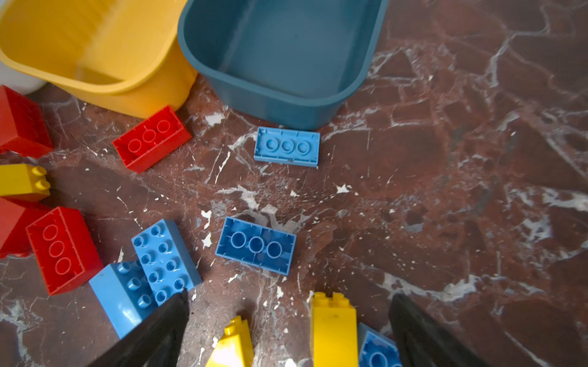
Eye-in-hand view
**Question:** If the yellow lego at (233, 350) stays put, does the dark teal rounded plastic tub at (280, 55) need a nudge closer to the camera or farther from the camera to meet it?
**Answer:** closer

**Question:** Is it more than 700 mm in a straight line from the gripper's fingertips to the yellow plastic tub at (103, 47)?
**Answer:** no

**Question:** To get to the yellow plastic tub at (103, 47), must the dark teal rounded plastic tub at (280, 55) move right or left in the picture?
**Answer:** left

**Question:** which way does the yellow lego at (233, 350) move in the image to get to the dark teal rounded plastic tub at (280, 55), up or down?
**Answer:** up

